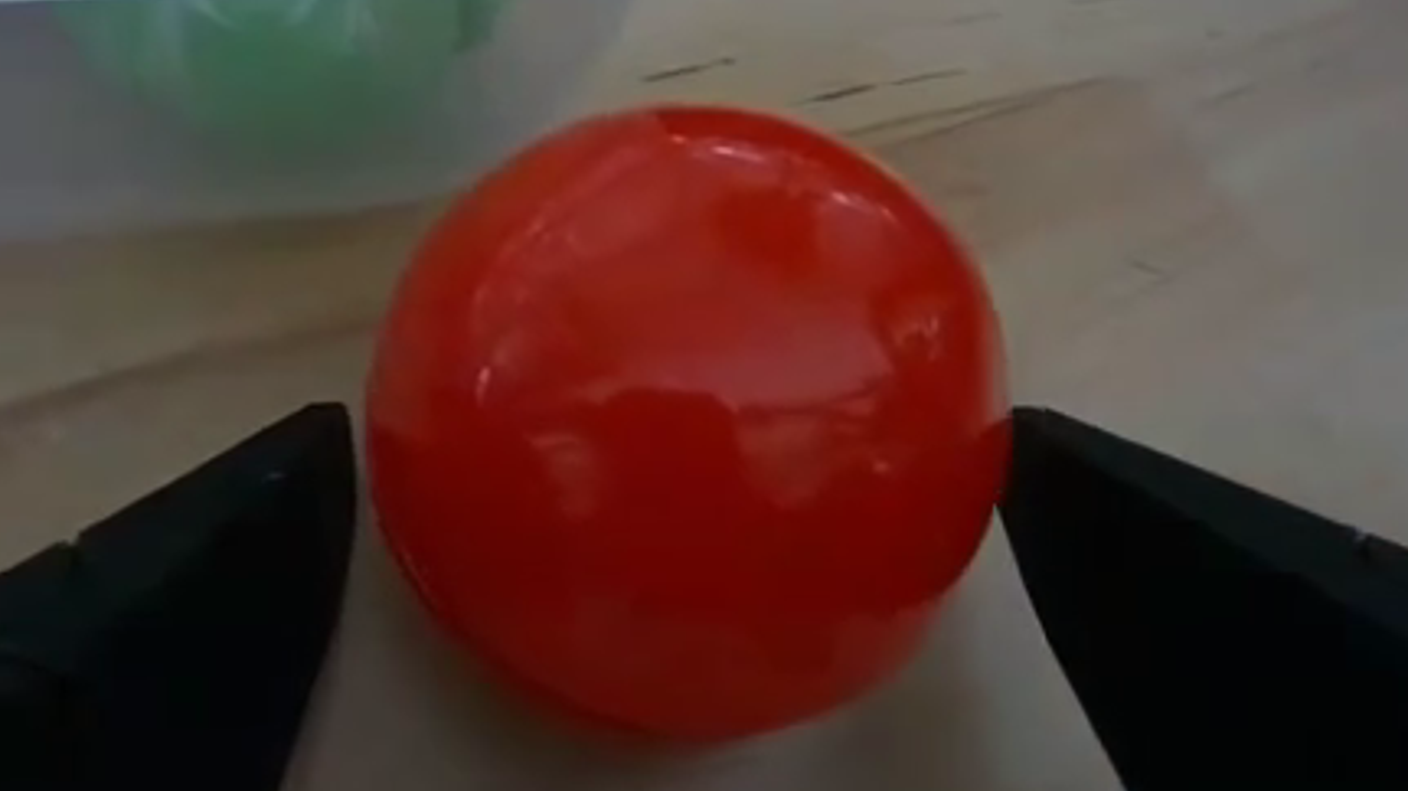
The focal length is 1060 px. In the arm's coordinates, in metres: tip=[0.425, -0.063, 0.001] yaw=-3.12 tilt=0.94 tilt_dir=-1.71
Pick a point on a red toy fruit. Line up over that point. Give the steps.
Red toy fruit: at (671, 420)
Where the gripper would land: (679, 466)
Error right in the image: about -0.009 m
Error up in the image: about -0.009 m, after correcting for the viewing angle (in raw pixels, the point is above the landing spot)
Image right, in the arm's axes = (cos(yaw), sin(yaw)) = (cos(-3.12), sin(-3.12)) = (-1.000, -0.022)
Image up, in the arm's axes = (-sin(yaw), cos(yaw)) = (0.022, -1.000)
Move = error right * image right + error up * image up = -0.009 * (-1.000, -0.022) + (-0.009) * (0.022, -1.000) = (0.009, 0.009) m
Target = tip + move = (0.425, -0.063) + (0.009, 0.009) = (0.434, -0.054) m
Length of the move = sqrt(0.009^2 + 0.009^2) = 0.013 m
Lined up already (within 0.02 m)? 0.013 < 0.02, so yes
